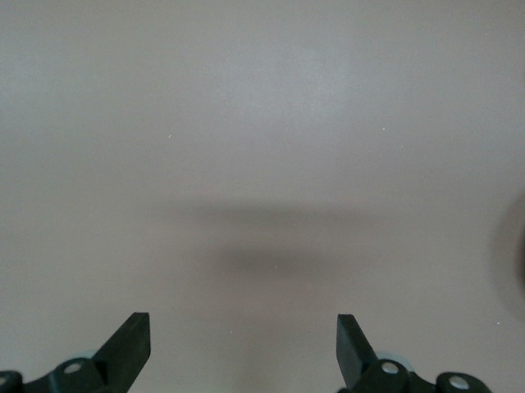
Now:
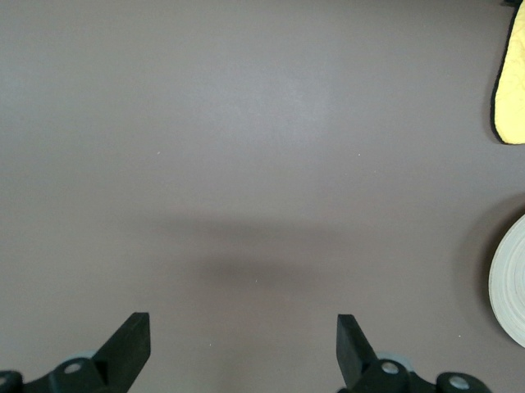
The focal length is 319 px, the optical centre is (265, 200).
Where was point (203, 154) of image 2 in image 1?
[215, 135]
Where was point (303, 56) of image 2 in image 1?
[319, 22]
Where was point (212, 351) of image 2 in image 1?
[233, 338]
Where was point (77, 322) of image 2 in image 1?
[99, 310]
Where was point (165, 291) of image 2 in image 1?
[183, 278]
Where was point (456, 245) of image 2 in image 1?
[494, 224]
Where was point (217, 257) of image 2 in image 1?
[235, 243]
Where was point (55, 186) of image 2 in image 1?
[68, 175]
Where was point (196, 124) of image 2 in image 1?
[207, 104]
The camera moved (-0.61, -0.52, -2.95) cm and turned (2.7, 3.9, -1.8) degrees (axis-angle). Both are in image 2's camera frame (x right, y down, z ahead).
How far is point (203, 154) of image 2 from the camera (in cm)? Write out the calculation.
In image 1: (215, 135)
Lens distortion: small
Corrected for the turn = (215, 135) rotated by (-2.7, -3.9, 1.8) degrees = (195, 148)
Parallax in x = 195 - 203 = -8 px, too small to triangulate
Depth by eye ~ 53.7 cm
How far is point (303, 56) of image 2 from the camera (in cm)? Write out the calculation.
In image 1: (319, 22)
Lens distortion: small
Corrected for the turn = (319, 22) rotated by (-2.7, -3.9, 1.8) degrees = (301, 44)
Parallax in y = 44 - 56 = -12 px
Pixels from centre = 44 - 200 = -156 px
Depth = (focal length * move down - pixels from centre * move ahead) / parallax = (319 * (-0.52) - (-156) * (-2.95)) / (-12) = (-165.88 - 460.2) / (-12) = -626.08 / (-12) = 52.2 cm
